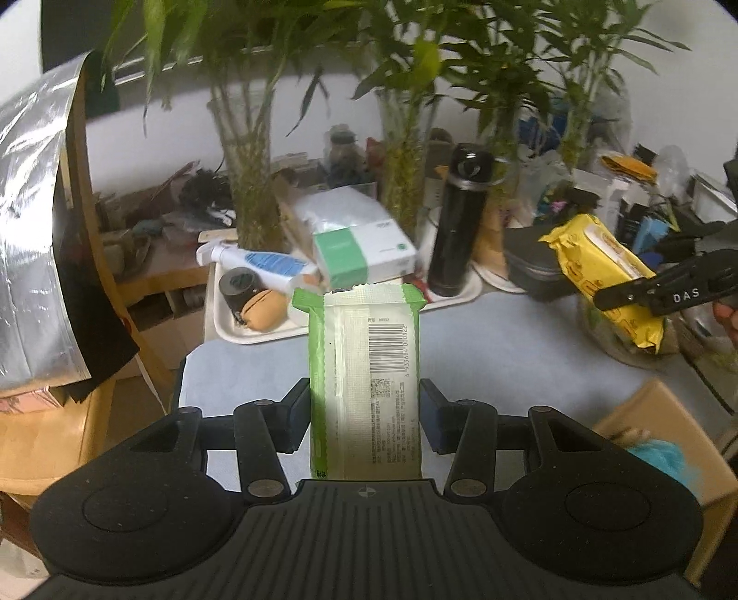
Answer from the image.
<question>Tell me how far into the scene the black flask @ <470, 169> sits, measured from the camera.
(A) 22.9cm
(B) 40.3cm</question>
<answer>(B)</answer>
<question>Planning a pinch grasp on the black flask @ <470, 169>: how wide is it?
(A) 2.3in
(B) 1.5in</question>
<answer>(A)</answer>
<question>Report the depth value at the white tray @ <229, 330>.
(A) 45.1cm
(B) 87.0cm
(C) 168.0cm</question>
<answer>(A)</answer>
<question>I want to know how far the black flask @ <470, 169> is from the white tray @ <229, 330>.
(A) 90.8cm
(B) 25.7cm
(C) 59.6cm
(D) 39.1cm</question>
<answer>(D)</answer>
